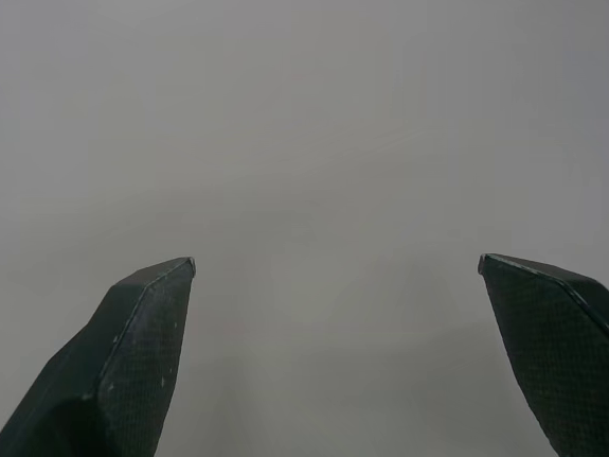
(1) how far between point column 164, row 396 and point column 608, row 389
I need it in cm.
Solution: Approximately 7.3 cm.
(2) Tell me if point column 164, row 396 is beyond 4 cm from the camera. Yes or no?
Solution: Yes.
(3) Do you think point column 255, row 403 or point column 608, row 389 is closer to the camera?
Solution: Point column 608, row 389.
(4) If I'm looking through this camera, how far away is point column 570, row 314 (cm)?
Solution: Approximately 7.0 cm.
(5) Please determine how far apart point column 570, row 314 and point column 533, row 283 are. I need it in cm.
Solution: Approximately 1.1 cm.
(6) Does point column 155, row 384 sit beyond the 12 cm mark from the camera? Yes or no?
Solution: No.
